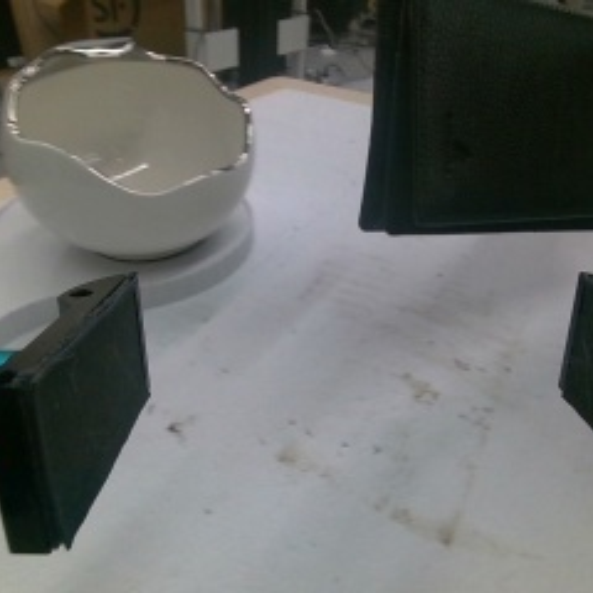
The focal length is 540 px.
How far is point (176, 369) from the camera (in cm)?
26.3
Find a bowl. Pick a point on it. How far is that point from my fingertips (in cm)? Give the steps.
Where the fingertips would meet: pixel (352, 332), depth ≈ 11.4 cm
Bowl: pixel (127, 129), depth ≈ 34.0 cm
Ahead = object depth − fingertip depth = 34.0 − 11.4 = 22.6 cm
Right of the fingertips ≈ -12.4 cm
Down from the fingertips ≈ -11.4 cm
Distance = √(ahead² + right² + down²) = √(22.6² + (-12.4)² + (-11.4)²) = 28.2 cm
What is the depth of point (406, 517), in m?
0.206
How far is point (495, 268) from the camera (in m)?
0.357
